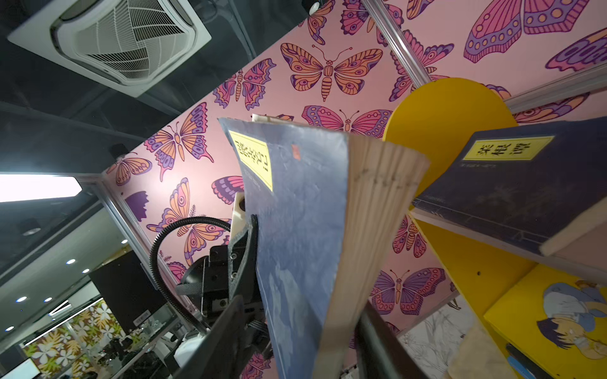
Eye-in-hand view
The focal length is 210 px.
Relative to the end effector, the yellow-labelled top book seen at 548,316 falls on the right.
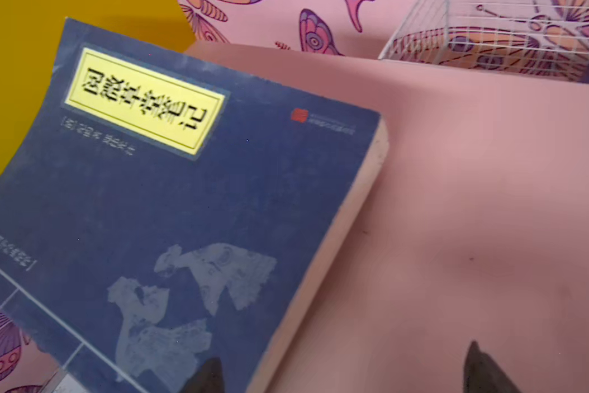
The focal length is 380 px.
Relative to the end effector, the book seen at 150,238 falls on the left.
